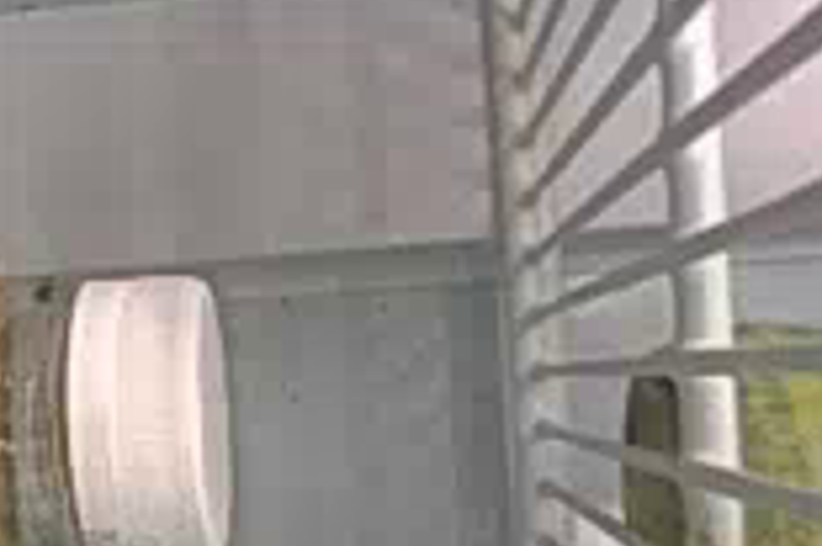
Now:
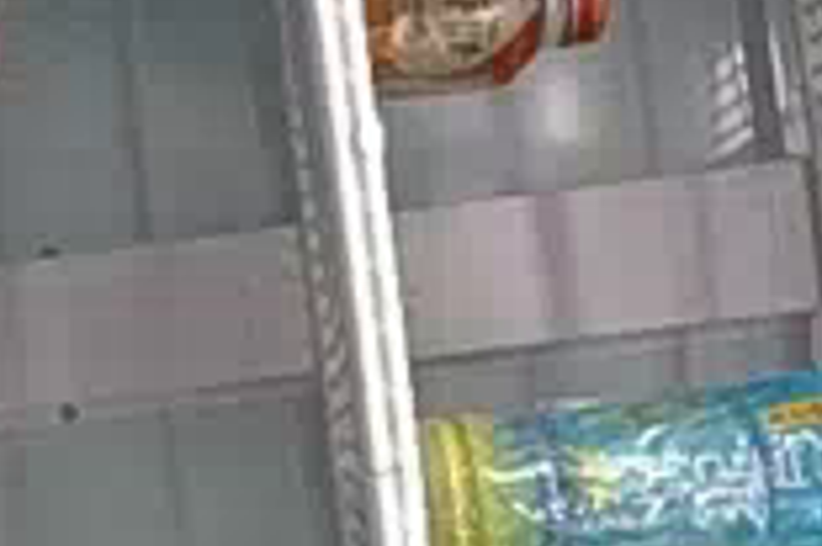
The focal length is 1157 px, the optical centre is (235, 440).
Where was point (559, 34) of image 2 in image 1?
out of view
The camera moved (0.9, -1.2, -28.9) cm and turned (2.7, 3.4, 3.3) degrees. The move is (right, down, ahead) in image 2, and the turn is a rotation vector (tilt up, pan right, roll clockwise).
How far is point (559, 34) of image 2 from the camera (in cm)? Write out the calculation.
Match in image 1: out of view, so can't triangulate
Depth by eye ≈ 50.9 cm
